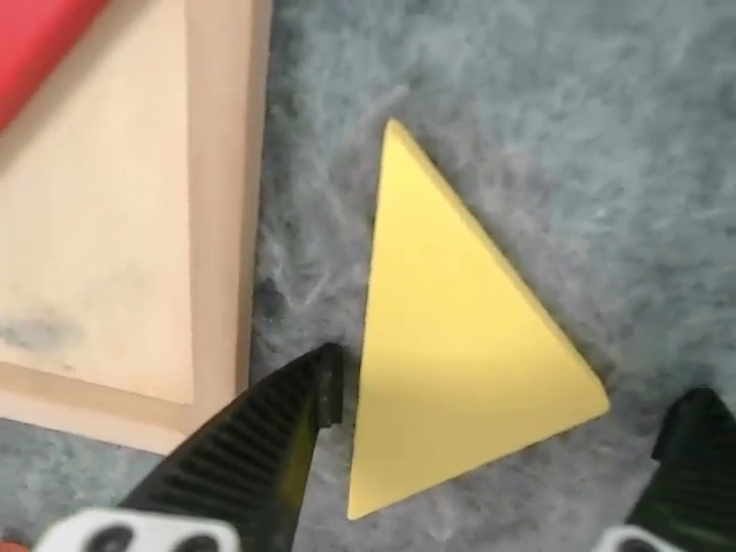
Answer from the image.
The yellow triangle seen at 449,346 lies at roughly 10.9 cm from the camera.
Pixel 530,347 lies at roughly 10.5 cm from the camera.
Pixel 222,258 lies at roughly 10.2 cm from the camera.
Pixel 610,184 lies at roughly 9.1 cm from the camera.
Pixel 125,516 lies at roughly 7.3 cm from the camera.
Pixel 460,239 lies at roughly 9.6 cm from the camera.
